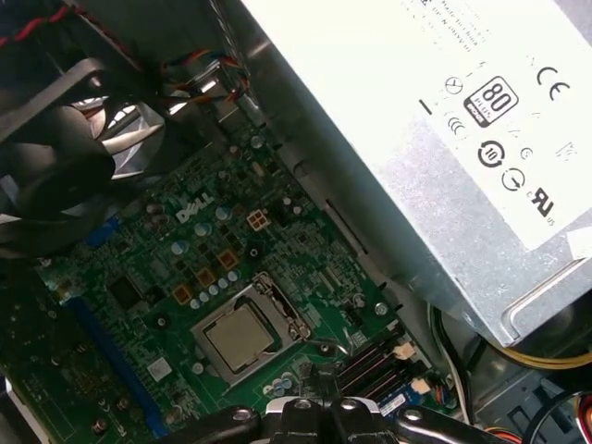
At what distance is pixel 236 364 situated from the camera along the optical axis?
0.230 meters

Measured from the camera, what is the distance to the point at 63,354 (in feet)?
0.652

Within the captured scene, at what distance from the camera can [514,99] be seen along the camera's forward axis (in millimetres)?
92

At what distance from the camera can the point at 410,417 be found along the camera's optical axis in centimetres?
10.0

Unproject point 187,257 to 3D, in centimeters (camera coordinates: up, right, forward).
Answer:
(-2.0, -6.9, 23.6)

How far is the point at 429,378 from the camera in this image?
0.227m

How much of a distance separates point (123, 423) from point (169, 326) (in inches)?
2.30

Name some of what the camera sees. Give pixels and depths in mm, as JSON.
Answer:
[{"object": "green motherboard", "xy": [140, 278], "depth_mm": 237}, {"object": "cpu", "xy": [242, 336], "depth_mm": 229}, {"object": "grey power supply", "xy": [444, 121], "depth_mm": 92}]

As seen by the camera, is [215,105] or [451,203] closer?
[451,203]

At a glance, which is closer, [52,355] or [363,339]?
[52,355]

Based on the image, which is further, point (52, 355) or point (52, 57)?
point (52, 355)

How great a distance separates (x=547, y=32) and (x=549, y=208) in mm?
45

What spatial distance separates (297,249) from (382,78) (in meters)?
0.152

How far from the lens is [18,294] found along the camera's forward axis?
0.654 ft

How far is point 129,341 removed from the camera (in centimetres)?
23.7

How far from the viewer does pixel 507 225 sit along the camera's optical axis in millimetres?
91

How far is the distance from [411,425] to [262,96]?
0.549ft

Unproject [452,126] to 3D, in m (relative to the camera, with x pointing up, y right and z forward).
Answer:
(0.026, 0.040, 0.092)
